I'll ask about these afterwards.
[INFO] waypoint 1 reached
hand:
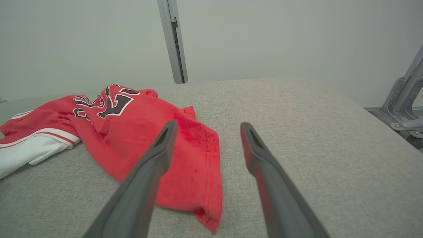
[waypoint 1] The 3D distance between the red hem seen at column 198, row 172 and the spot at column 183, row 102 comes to 7.3 in.
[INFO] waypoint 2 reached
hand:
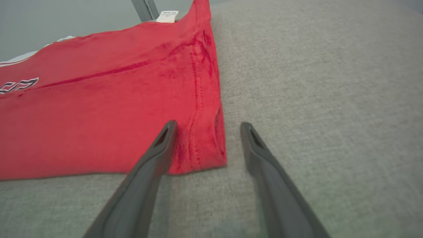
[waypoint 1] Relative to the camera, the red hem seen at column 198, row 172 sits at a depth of 7.1 in.
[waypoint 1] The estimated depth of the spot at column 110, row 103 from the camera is 9.6 in.
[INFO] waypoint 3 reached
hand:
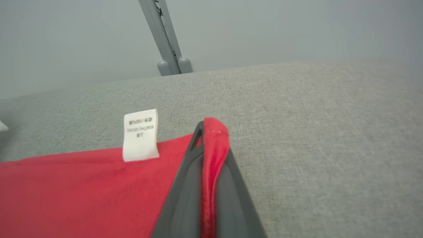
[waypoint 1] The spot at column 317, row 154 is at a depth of 8.4 in.
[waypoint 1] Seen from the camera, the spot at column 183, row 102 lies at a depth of 13.2 in.
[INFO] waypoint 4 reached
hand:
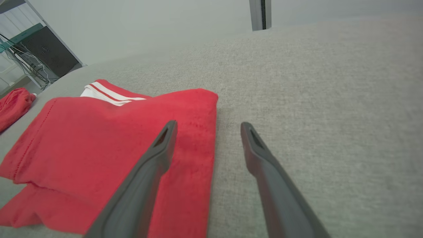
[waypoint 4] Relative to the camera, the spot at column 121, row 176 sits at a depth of 4.9 in.
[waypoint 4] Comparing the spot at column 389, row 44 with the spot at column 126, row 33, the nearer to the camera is the spot at column 389, row 44.
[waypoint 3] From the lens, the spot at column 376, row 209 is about 3.8 in away.
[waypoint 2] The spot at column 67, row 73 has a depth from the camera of 6.6 in.
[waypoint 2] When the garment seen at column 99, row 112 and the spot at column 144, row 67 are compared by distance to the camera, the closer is the garment seen at column 99, row 112.
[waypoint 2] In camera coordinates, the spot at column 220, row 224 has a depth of 3.0 in.
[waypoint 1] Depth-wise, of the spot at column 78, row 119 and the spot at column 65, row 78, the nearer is the spot at column 78, row 119.
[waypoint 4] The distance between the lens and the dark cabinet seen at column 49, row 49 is 60.6 in.
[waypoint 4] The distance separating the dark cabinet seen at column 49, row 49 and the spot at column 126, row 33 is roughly 60.5 in.
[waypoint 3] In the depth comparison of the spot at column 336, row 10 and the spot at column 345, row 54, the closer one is the spot at column 336, row 10.
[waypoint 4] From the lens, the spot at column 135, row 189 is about 2.4 in away.
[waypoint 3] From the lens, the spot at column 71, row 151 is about 6.2 in away.
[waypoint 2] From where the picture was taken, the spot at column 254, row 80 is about 4.9 in away.
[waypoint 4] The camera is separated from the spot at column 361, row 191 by 3.6 in.
